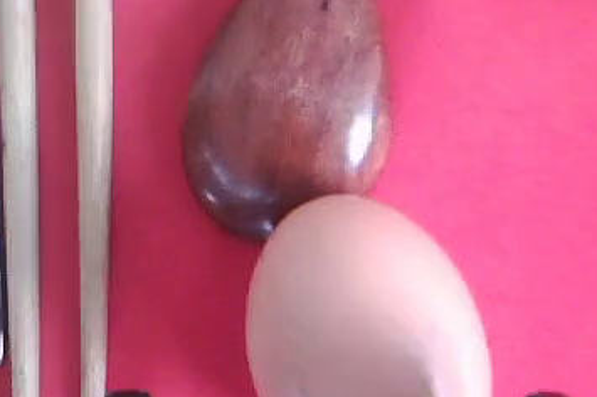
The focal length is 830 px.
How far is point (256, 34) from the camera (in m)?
0.157
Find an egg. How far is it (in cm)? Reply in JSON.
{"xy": [369, 352], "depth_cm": 13.3}
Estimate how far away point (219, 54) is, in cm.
16.0
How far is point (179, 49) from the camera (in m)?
0.167
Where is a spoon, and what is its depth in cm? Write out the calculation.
Position in the image: (290, 103)
Endpoints: (207, 51), (382, 40)
Apparent size = √((382 - 207)² + (51 - 40)²) = 175 px
Physical size ≈ 3.4 cm
Depth = focal length × physical size / apparent size = 830 × 3.4 / 175 = 16.1 cm
